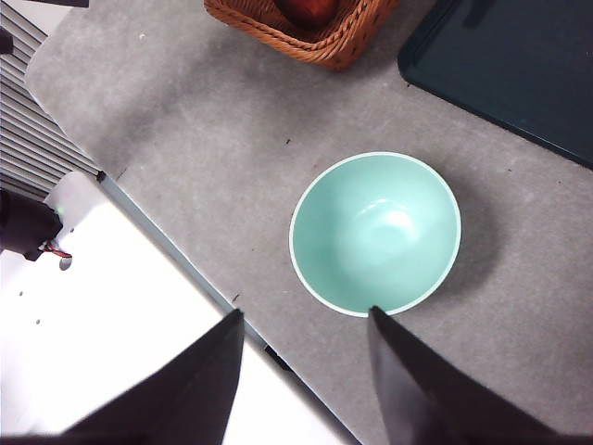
> For someone behind the camera facing the same way, is the dark tray near (511, 60) on their right-hand side?
yes
> Which of the image's two halves, right or left, should you print if you want the part of the dark tray near (511, 60) out of the print?
left
